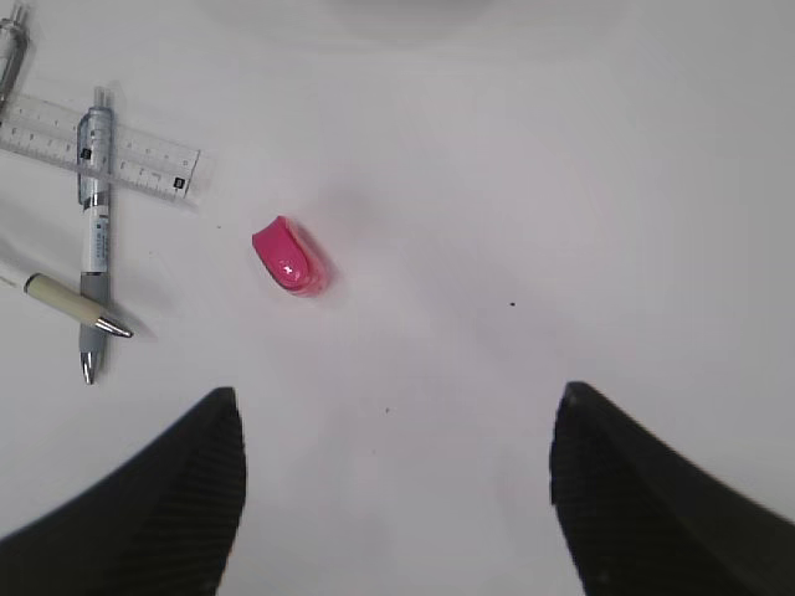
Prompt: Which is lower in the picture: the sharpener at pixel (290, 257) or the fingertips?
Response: the fingertips

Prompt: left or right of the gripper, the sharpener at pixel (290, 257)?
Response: left

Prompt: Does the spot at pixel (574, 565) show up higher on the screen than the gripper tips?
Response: no

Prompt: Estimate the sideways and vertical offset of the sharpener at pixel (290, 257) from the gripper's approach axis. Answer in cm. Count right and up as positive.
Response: -4.4, -3.2

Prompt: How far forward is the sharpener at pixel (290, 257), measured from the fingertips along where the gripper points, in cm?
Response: 15.3

